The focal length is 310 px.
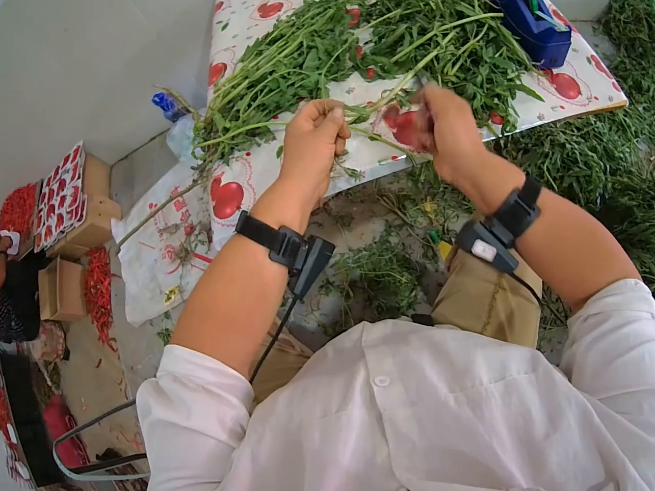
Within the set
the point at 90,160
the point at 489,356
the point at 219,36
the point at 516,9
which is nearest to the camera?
the point at 489,356

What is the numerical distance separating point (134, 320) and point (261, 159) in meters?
0.98

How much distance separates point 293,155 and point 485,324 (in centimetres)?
34.1

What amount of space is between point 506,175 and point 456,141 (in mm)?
60

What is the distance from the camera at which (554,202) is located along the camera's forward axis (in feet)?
0.80

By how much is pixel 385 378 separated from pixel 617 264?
262mm

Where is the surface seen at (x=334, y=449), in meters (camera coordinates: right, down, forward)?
(0.001, 0.140, 0.181)

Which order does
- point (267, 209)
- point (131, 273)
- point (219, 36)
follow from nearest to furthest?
point (267, 209), point (219, 36), point (131, 273)

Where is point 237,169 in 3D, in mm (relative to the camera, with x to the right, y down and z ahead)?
(-147, -121, 480)

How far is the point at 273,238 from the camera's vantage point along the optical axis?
0.986 ft

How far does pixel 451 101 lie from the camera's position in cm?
27.8

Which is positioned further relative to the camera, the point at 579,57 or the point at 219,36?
the point at 219,36

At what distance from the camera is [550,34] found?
30.0 cm

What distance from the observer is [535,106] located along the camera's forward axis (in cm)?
37.0

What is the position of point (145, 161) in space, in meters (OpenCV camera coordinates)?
(-0.925, -0.406, 1.340)

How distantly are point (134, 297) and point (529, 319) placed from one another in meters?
1.29

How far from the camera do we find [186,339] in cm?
25.5

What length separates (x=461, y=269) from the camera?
1.501ft

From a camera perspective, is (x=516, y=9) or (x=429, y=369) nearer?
(x=429, y=369)

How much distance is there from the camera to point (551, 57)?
13.78 inches

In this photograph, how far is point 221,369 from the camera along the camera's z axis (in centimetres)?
25.4

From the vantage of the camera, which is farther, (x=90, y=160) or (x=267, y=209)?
(x=90, y=160)

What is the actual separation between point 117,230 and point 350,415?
1372 mm
